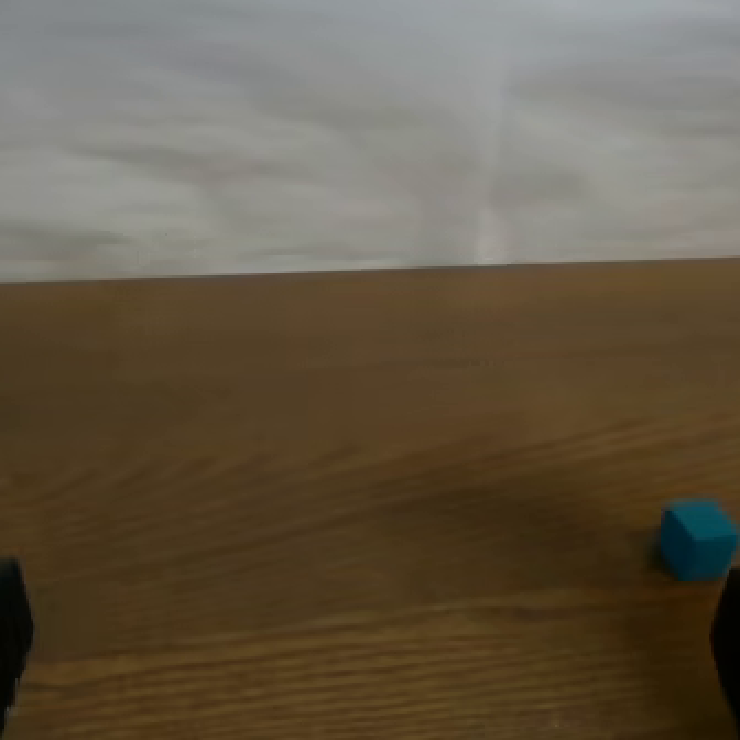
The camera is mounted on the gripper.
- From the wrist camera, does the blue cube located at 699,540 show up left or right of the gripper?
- From what I can see, right.
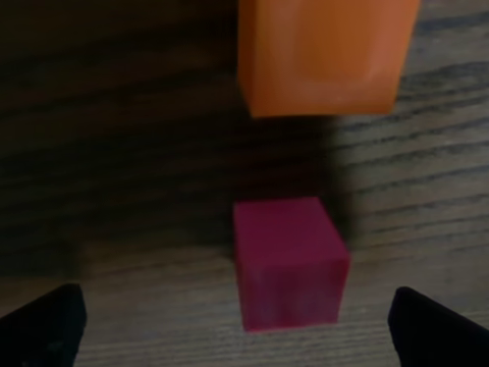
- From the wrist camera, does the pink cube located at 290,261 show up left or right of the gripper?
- From what I can see, right.
